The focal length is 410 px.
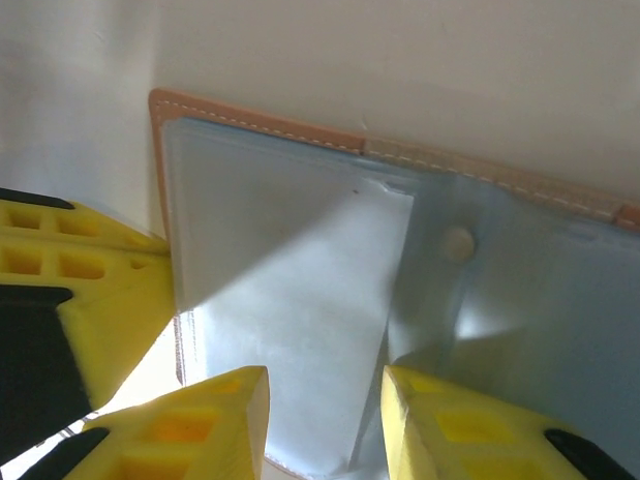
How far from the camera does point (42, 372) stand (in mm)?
89

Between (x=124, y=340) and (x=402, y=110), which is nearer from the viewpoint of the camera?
(x=402, y=110)

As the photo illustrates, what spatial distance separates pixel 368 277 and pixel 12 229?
0.292ft

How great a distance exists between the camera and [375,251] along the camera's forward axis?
85mm

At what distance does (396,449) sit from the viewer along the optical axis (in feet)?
0.257

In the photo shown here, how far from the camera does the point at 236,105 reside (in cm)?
9.3

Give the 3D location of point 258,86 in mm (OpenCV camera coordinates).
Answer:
(-13, -33, 88)

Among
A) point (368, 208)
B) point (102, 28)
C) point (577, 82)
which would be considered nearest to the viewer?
point (577, 82)

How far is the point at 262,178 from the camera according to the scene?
0.092 metres

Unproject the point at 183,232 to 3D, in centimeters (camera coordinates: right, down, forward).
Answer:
(-3.7, -0.2, 11.0)

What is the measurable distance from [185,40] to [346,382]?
0.298ft

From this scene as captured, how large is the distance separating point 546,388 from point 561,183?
0.134 feet

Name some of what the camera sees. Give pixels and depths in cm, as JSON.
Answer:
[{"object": "pale pocket leaf", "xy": [291, 303], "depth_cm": 10.1}, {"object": "open card holder", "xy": [250, 122], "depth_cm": 9.2}]

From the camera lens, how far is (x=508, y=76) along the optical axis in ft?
0.211

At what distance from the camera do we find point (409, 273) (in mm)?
83

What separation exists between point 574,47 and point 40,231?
0.122m

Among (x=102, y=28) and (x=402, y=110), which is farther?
(x=102, y=28)

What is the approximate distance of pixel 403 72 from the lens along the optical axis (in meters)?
0.072
